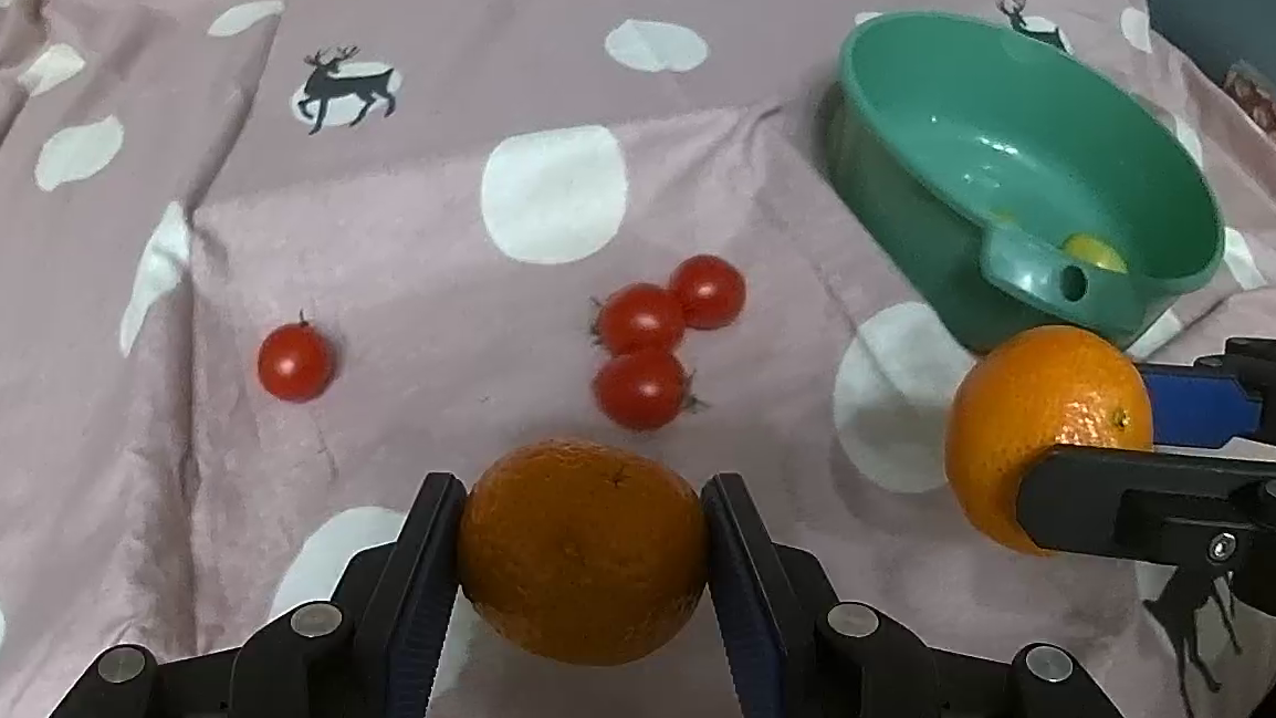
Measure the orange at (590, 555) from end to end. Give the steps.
True span ~ 3.9 cm
Opposite edges: (461, 519), (702, 586)
Span in pixels = sqrt((702 - 461)**2 + (586 - 519)**2) = 250 px
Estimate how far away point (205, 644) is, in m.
0.165
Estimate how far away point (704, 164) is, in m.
0.304
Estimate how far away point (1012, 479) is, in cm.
10.2
